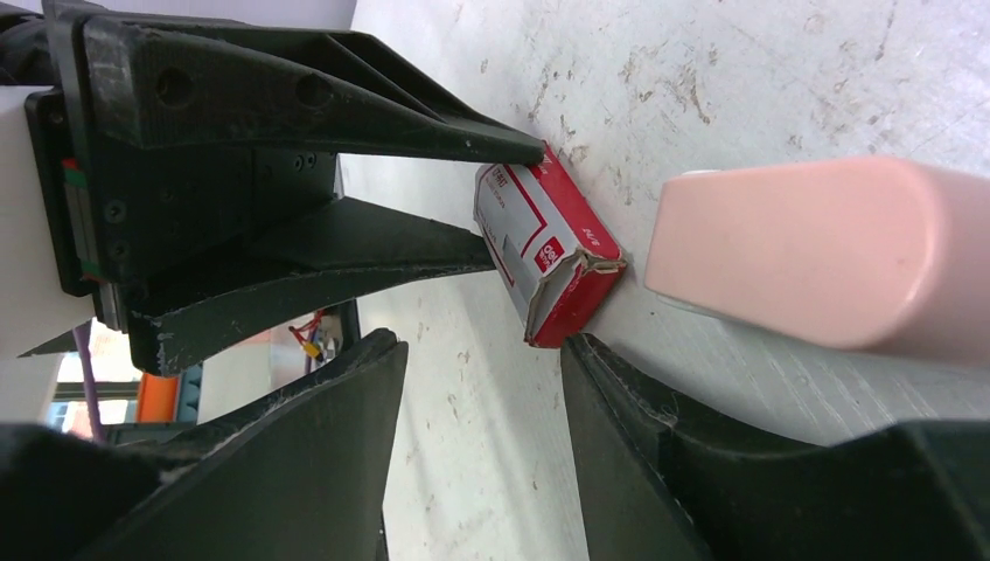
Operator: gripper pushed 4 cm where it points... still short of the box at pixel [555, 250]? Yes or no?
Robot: No
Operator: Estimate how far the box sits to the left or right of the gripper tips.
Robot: Right: 2.2 cm
